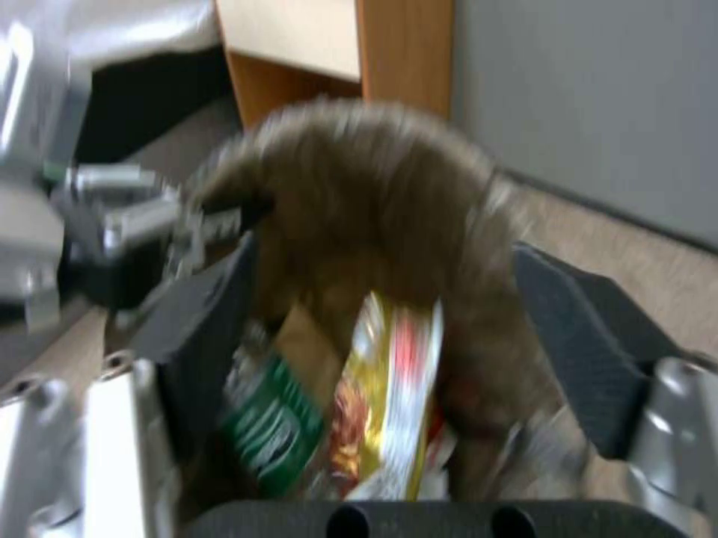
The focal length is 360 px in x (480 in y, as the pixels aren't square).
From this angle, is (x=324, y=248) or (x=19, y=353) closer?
(x=324, y=248)

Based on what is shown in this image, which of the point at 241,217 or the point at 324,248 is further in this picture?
the point at 324,248

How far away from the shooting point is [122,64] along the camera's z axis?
64.6 centimetres

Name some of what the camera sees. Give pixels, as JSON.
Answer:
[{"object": "yellow wrapper", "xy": [389, 395]}]

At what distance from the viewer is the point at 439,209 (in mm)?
242

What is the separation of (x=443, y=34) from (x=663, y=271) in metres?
0.518

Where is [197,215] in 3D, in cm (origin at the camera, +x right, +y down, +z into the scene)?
(-9.7, -2.4, 21.5)

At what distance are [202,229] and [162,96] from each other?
25.24 inches

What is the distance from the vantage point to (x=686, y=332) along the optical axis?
54.8cm

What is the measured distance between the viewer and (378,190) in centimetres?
25.6

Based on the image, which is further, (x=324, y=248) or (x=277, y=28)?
(x=277, y=28)

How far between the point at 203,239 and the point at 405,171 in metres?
0.131

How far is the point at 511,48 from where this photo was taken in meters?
0.704

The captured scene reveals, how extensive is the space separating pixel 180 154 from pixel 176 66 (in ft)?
0.464

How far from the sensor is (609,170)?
693 millimetres

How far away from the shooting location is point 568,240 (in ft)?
2.282

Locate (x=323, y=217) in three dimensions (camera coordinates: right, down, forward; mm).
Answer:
(-29, -30, 285)

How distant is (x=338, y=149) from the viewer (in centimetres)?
23.5
